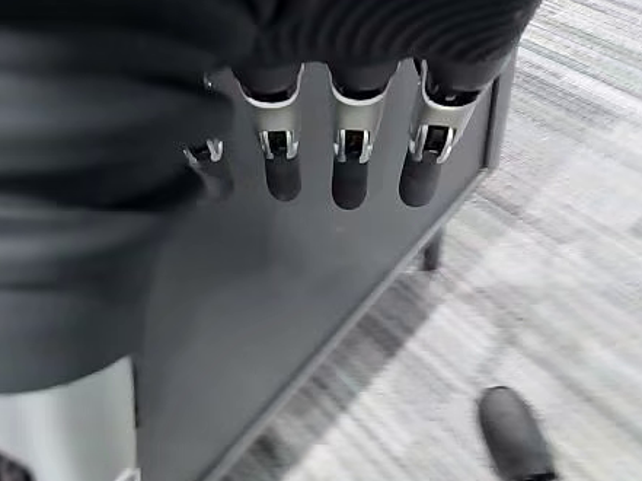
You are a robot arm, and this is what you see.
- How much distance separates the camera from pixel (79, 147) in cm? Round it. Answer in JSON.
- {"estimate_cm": 5}
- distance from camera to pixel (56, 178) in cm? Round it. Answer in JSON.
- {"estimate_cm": 5}
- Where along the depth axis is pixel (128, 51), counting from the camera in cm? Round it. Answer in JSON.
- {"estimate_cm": 5}
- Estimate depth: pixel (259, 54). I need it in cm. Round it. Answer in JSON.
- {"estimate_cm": 8}
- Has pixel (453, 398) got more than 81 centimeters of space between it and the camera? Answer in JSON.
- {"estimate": false}
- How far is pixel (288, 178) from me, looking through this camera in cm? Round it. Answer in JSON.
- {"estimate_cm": 17}
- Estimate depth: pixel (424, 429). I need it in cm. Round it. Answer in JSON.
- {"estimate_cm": 55}
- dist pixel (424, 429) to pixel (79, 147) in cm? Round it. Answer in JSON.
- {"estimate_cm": 57}
